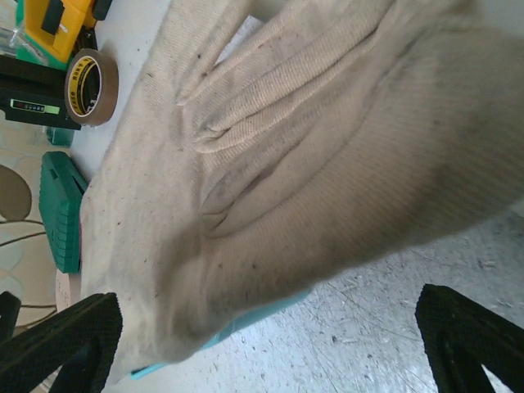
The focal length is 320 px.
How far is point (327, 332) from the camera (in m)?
0.17
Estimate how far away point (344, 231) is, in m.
0.06
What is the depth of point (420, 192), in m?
0.05
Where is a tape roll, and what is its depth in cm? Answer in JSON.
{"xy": [92, 79], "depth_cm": 45.3}
